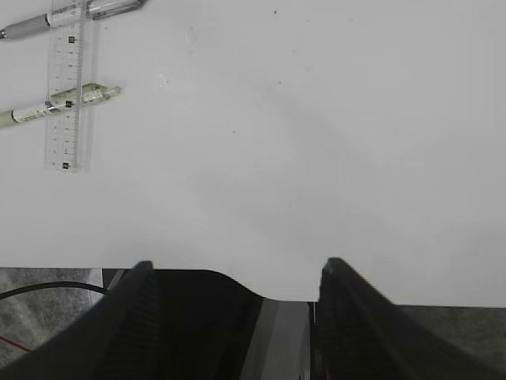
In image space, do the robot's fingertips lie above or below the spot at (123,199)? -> Below
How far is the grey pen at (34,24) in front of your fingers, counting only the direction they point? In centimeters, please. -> 26.2 centimeters
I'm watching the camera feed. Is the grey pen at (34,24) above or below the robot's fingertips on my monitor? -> Above
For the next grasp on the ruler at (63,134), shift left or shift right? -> Left
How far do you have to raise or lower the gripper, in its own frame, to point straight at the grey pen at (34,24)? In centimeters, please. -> Up: 5.3 centimeters
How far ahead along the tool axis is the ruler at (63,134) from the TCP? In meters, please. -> 0.230 meters
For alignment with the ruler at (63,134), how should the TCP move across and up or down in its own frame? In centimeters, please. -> Left: 13.7 centimeters; down: 2.9 centimeters
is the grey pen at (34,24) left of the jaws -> Yes
